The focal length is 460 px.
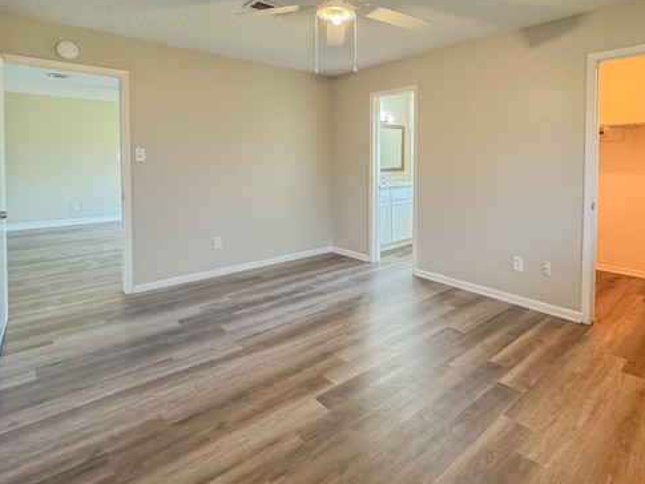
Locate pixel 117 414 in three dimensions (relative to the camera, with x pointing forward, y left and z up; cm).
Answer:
(245, 107, -91)

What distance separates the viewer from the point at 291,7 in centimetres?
287

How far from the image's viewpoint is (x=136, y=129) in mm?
4563

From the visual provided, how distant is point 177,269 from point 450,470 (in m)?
3.82

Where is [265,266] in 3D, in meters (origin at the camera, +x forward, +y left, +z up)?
(5.68, 0.69, -0.31)

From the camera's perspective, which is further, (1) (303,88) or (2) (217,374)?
(1) (303,88)

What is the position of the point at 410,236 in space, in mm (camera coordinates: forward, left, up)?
(6887, -1348, 87)

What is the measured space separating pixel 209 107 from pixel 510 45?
10.0ft

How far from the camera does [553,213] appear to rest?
371 cm

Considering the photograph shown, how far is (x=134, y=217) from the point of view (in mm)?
4643

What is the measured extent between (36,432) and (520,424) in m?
2.38

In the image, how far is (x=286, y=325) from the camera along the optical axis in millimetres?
3688

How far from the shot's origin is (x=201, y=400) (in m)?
2.56

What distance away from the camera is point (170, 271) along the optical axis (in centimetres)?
497

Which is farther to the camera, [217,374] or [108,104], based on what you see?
[108,104]

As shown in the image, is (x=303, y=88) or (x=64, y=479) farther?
(x=303, y=88)

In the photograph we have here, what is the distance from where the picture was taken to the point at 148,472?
1.97m

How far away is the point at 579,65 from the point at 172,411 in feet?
12.2

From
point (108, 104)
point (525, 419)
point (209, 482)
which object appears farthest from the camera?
point (108, 104)

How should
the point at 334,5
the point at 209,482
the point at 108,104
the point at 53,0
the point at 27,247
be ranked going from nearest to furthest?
1. the point at 209,482
2. the point at 334,5
3. the point at 53,0
4. the point at 27,247
5. the point at 108,104

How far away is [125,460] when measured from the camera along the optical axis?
2.06 meters

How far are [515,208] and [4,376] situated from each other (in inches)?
157

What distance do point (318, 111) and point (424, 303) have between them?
314 cm
